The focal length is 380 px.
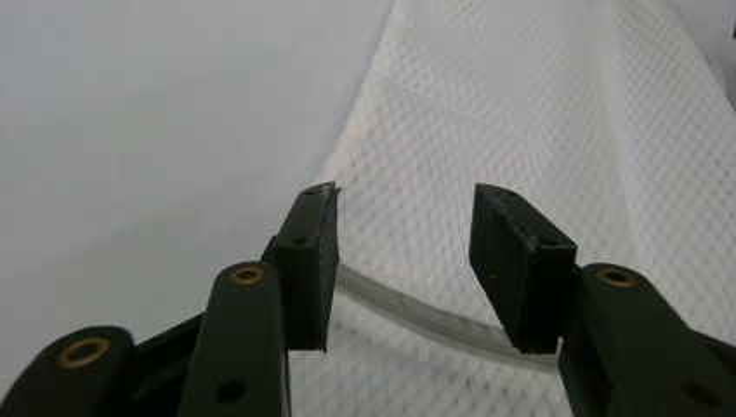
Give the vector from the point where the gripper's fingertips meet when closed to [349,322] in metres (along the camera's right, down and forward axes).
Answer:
(-0.017, 0.042, 0.033)

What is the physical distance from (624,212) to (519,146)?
71 mm

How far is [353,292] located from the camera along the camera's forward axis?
0.151 m

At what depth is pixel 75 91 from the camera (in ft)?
0.535

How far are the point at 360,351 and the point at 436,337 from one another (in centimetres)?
3.2

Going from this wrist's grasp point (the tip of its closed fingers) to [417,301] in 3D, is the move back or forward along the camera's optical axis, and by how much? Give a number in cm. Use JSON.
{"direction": "forward", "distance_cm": 4.5}

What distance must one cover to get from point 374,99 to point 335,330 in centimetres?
12.0

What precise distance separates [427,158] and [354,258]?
0.221ft

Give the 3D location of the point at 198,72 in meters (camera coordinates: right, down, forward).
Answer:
(-0.082, -0.066, 0.182)

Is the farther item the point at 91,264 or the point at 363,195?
the point at 363,195

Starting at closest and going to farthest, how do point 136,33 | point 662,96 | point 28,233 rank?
point 28,233 < point 136,33 < point 662,96

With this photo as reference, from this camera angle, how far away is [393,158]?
18.8 centimetres

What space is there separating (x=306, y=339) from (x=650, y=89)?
11.90 inches

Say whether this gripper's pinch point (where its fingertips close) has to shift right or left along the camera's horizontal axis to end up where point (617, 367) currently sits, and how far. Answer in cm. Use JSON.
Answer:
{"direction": "right", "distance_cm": 2.7}

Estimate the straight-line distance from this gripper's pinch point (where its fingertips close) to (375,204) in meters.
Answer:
0.064

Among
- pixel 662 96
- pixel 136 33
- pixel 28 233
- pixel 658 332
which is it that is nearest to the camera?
pixel 658 332

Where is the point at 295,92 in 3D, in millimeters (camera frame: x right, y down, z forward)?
(-36, -58, 190)

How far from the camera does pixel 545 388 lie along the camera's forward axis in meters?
0.155

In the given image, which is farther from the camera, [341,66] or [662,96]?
[662,96]

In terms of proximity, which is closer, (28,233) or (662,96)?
(28,233)

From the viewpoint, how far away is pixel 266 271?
0.245 feet

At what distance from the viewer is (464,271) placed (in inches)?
6.71

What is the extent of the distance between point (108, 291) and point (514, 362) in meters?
0.161

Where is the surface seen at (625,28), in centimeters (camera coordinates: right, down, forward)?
(19.8, -13.9, 28.8)

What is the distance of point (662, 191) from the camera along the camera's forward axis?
0.738 ft

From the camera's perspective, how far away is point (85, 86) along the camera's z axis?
0.165m

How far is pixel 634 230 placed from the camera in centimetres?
21.1
